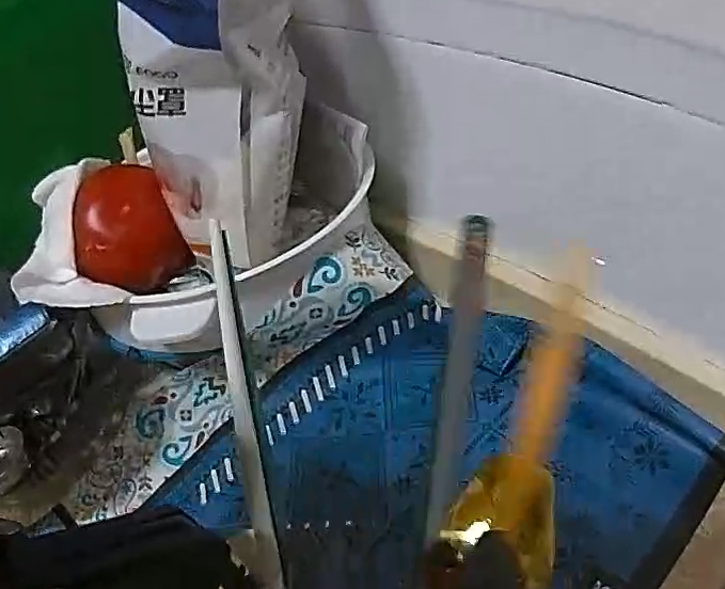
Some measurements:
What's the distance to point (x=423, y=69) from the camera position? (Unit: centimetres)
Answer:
That's 35.6cm.
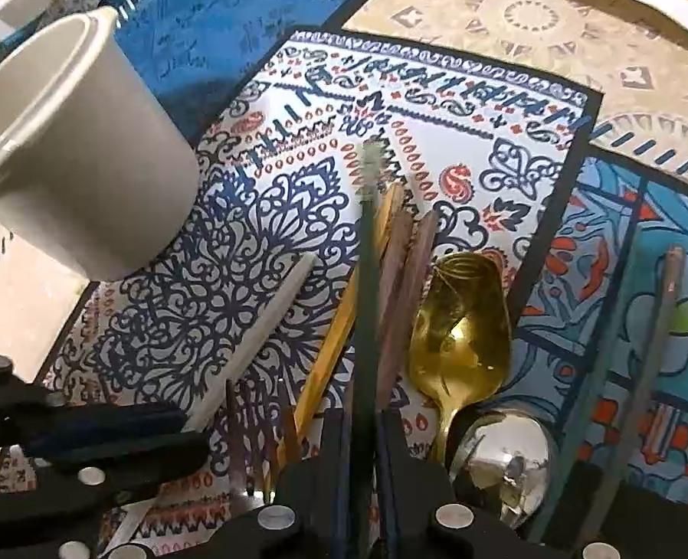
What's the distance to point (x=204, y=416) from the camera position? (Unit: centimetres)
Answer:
That's 16.2cm.
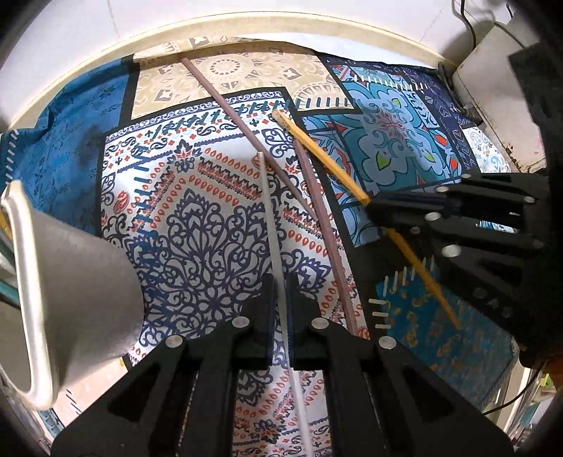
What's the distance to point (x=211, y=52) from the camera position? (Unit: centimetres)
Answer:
That's 17.5cm.
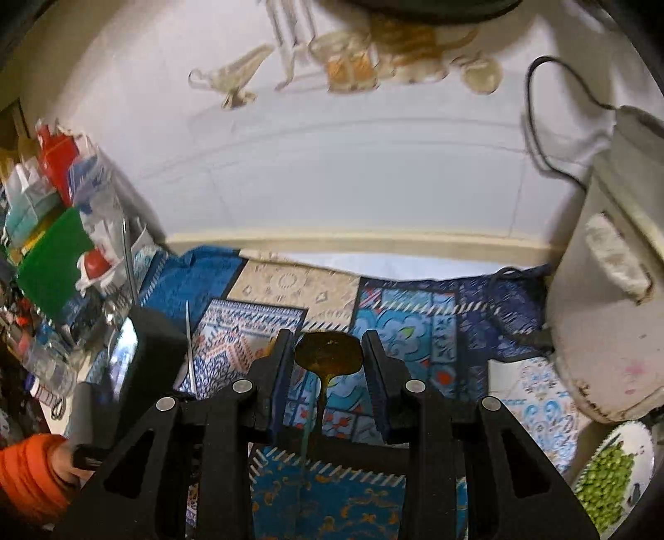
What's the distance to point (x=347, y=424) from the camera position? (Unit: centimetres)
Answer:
That's 22.8cm.
